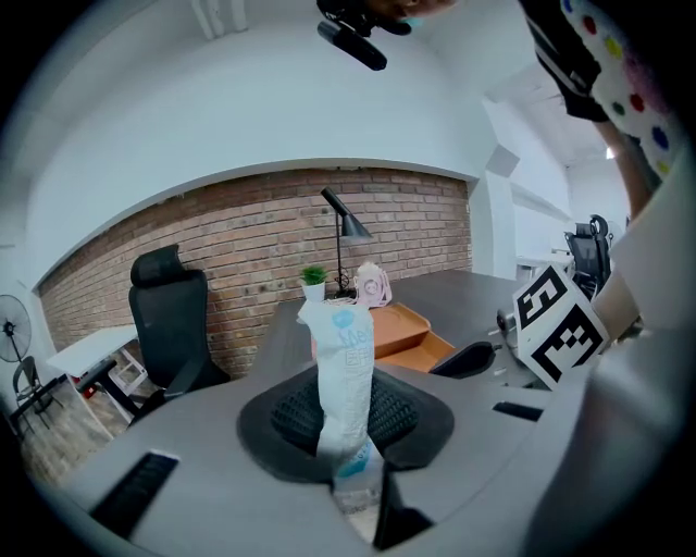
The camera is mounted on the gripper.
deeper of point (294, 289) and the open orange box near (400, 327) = point (294, 289)
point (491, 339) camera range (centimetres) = 15.5
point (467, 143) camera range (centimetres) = 86.7
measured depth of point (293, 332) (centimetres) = 51.8
